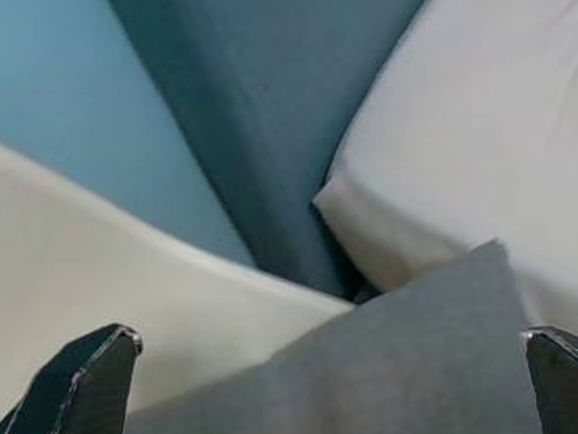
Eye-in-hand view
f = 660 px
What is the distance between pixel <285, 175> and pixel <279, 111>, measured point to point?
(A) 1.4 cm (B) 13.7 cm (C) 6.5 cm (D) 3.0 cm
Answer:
(C) 6.5 cm
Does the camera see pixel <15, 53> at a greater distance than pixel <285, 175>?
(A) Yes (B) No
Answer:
(B) No
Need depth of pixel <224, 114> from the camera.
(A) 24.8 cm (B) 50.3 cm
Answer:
(B) 50.3 cm
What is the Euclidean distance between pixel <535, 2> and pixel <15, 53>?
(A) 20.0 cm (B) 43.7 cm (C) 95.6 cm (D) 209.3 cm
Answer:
(B) 43.7 cm
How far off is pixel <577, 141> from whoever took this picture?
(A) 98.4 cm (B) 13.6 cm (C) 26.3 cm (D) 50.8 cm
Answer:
(D) 50.8 cm
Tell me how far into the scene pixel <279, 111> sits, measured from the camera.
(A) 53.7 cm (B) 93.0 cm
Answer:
(A) 53.7 cm
